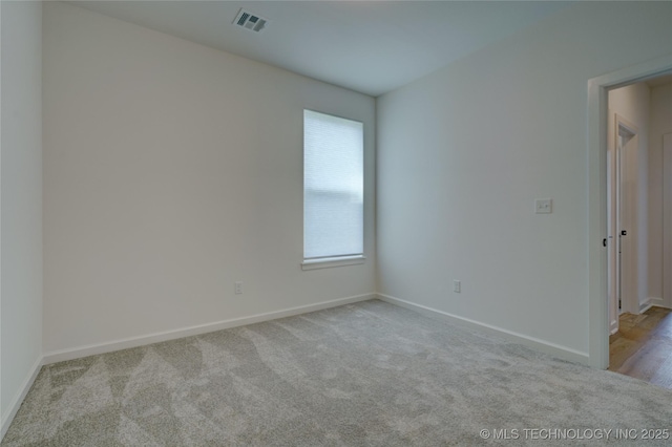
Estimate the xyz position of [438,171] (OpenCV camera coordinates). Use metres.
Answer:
(1.14, -0.58, 3.56)

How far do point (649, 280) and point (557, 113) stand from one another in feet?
10.2

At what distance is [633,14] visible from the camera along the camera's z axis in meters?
2.21

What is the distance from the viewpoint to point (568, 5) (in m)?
2.49

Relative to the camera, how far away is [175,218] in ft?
9.69

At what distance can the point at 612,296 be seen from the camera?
3.15 metres

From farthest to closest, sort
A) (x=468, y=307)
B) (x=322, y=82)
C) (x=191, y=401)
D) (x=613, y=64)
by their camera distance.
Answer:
(x=322, y=82), (x=468, y=307), (x=613, y=64), (x=191, y=401)

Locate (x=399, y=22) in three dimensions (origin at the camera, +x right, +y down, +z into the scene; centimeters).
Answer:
(54, -170, 270)

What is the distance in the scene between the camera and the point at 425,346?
2.78 m

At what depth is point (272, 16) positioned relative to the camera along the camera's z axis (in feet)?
8.62

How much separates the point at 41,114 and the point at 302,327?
2.79 metres

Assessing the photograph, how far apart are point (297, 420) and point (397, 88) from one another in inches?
147

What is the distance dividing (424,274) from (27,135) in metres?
3.67

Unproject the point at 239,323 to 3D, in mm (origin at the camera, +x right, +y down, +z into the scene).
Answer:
(-990, 1033, 3293)

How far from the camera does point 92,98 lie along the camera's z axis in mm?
2600

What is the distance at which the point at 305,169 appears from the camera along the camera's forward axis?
12.3 feet

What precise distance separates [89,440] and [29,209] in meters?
1.53

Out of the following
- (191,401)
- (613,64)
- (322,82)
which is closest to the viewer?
(191,401)

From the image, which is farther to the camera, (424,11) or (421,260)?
(421,260)

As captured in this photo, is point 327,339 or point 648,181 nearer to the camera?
point 327,339

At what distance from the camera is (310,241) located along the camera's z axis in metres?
3.84

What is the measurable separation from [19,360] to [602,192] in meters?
4.04

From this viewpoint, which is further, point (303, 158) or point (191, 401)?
point (303, 158)
